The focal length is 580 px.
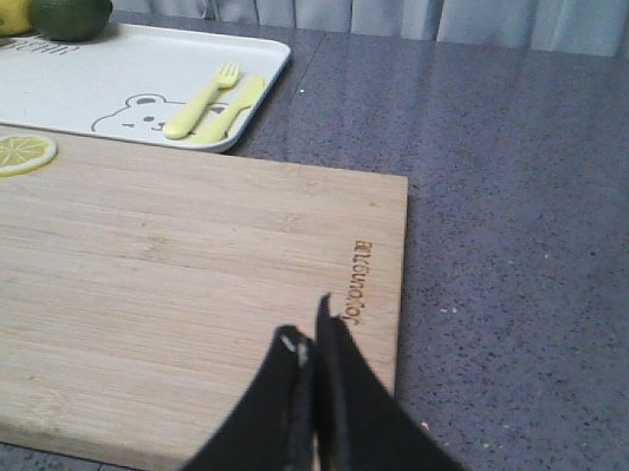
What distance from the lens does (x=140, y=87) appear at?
1.809ft

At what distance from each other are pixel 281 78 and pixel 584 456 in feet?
1.480

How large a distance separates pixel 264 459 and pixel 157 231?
29.4cm

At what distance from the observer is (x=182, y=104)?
527 millimetres

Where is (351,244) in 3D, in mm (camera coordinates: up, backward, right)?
(-6, -349, 22)

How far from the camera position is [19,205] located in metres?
0.364

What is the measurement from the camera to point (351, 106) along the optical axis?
1.807 feet

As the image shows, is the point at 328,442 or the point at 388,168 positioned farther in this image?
the point at 388,168

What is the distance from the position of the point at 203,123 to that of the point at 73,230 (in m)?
0.181

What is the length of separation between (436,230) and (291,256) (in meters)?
0.112

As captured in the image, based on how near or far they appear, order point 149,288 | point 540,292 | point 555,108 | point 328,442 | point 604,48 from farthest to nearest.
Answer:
point 604,48 > point 555,108 > point 540,292 > point 149,288 > point 328,442

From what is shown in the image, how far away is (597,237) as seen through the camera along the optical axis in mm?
398

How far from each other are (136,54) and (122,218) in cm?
33.2

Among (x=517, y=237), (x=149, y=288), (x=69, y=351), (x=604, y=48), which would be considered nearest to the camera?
(x=69, y=351)

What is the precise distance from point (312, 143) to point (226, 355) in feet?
0.832

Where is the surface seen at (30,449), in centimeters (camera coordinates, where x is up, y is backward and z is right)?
(-9.1, -25.2, -12.1)

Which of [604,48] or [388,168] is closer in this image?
[388,168]

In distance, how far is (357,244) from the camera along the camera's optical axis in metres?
0.349

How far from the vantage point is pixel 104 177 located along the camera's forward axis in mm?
395

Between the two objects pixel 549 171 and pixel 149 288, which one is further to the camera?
pixel 549 171

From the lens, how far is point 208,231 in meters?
0.352

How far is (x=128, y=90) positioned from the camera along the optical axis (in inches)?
21.55

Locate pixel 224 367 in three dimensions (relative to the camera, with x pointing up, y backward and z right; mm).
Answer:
(-61, -271, -42)
